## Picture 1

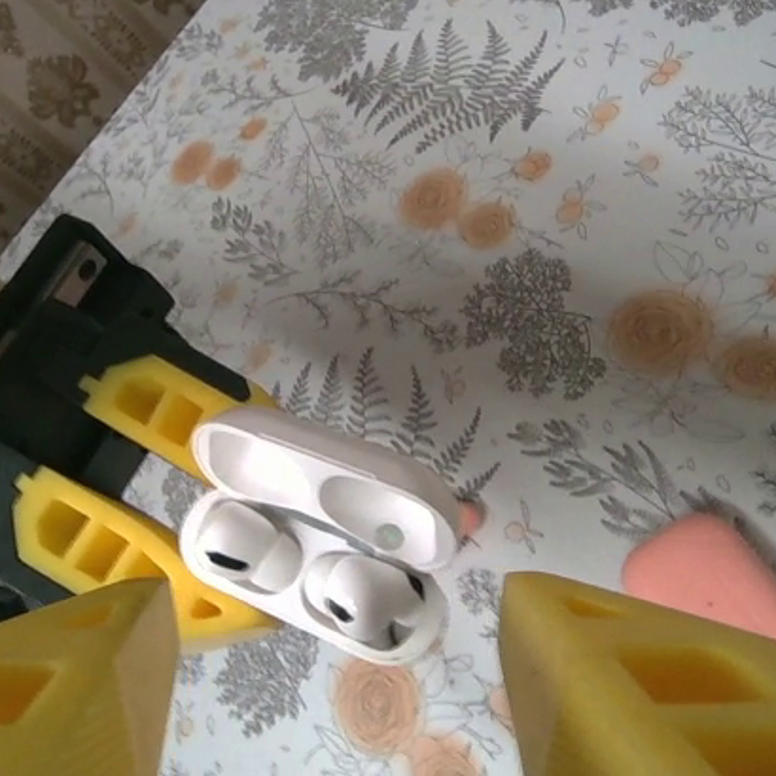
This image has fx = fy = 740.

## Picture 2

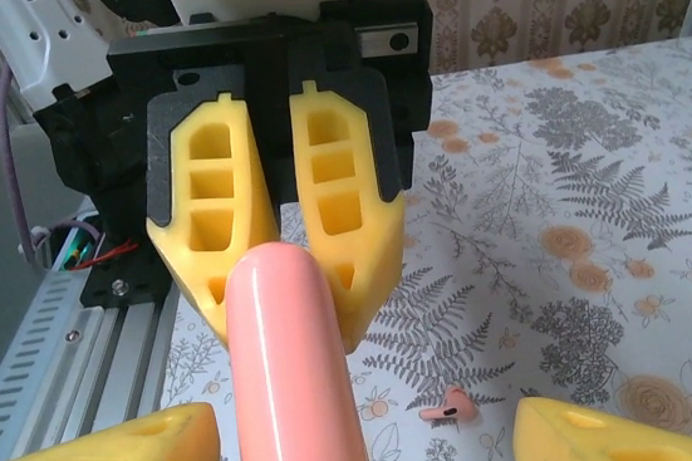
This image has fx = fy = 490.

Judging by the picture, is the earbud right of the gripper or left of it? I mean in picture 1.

left

